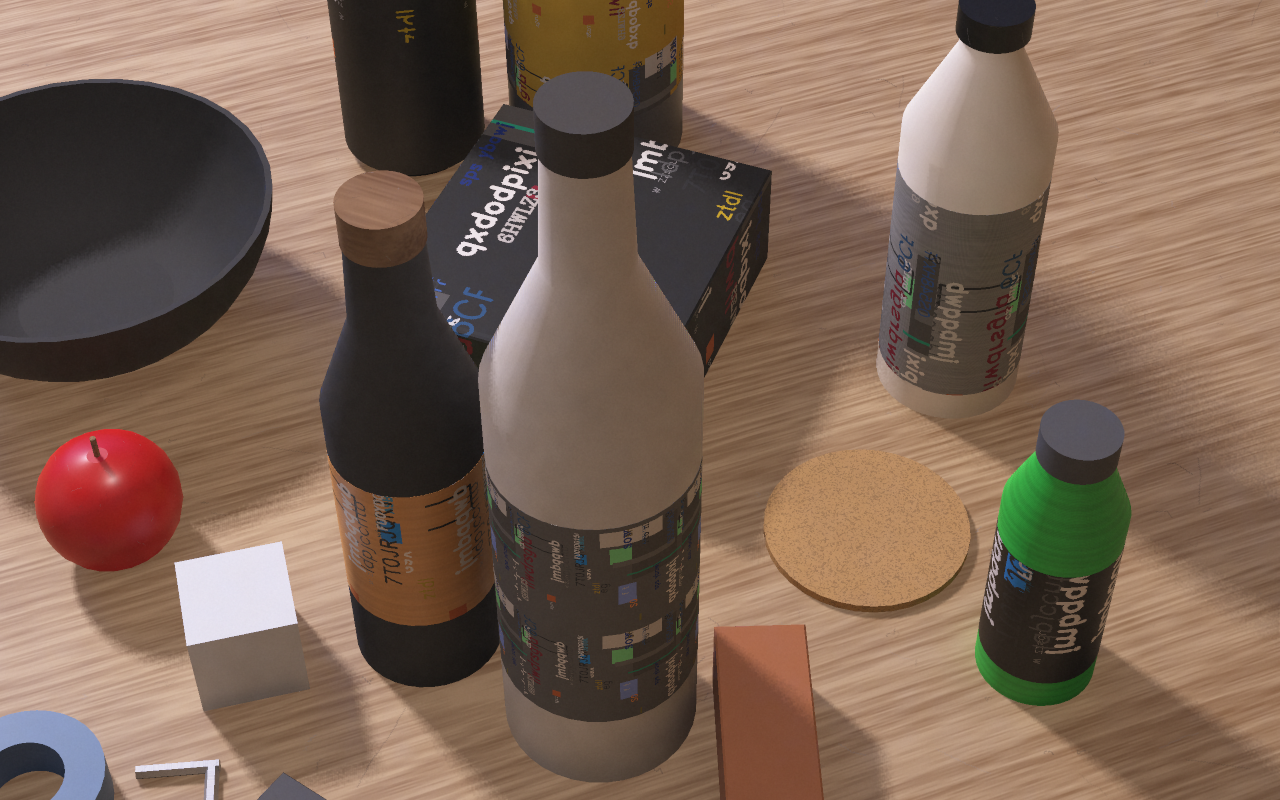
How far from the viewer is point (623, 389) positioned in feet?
2.263

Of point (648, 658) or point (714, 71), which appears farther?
point (714, 71)

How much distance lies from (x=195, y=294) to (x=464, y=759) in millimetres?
239

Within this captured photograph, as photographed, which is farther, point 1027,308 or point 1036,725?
point 1027,308

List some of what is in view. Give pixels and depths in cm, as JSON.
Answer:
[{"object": "bottle", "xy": [406, 449], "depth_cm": 76.2}, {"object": "bowl", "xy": [121, 224], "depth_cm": 104.6}]

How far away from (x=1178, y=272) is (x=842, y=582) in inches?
10.20

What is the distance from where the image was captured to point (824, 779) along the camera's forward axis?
32.73 inches

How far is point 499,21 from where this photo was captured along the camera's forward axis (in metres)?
1.171

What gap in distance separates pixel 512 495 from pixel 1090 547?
0.712ft

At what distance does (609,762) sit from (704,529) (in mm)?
134

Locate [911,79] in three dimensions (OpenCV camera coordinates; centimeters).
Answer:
(14.3, -16.9, 113.4)

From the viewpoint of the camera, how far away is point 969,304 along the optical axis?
91.3 centimetres

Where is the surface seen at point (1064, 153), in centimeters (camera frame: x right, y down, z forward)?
(21.5, -12.5, 109.1)

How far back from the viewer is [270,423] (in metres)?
0.963

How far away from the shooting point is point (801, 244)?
104.5cm

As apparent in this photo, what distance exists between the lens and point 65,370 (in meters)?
0.927

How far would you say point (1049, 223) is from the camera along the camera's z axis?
105.4 centimetres

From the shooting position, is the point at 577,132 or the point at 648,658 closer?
the point at 577,132
